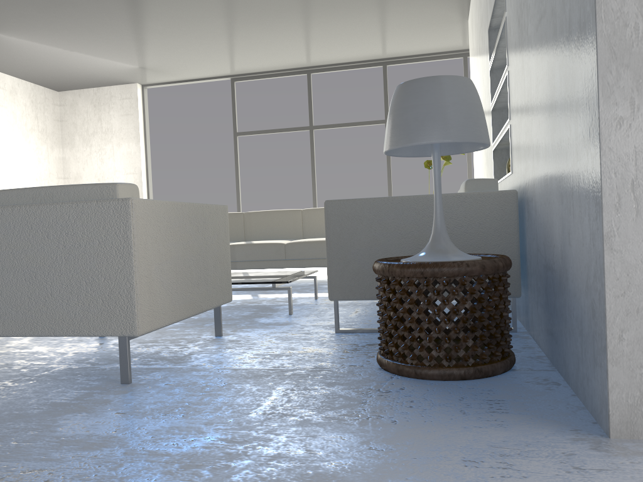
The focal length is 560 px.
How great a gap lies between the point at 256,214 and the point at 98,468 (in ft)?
13.6

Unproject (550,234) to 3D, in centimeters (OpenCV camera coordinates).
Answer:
(71, -2, 174)

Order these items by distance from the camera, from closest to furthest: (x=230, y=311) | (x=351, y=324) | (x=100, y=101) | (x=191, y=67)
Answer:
(x=351, y=324), (x=230, y=311), (x=191, y=67), (x=100, y=101)

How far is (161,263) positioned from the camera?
6.24 feet

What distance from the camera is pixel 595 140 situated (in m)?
1.19

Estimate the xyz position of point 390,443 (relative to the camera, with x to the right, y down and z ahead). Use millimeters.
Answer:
(148, 437, 1202)

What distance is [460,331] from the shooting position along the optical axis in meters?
1.66

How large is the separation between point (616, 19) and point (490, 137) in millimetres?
2576

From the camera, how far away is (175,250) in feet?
6.57

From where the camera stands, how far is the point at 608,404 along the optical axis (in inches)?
46.3

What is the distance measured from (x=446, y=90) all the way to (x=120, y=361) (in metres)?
1.34

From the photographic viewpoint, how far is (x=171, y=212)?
198cm

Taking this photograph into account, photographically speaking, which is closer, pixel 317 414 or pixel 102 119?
pixel 317 414

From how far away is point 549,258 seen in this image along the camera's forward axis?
5.83ft

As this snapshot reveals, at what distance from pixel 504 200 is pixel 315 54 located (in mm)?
4795

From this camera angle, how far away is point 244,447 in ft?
4.00

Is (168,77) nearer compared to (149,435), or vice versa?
(149,435)

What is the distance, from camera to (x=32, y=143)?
23.4 feet

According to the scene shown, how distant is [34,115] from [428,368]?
23.3ft

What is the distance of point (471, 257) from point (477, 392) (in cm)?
45

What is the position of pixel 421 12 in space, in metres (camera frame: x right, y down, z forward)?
(0.96, -2.20, 5.35)

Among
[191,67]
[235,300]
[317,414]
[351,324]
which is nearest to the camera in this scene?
[317,414]
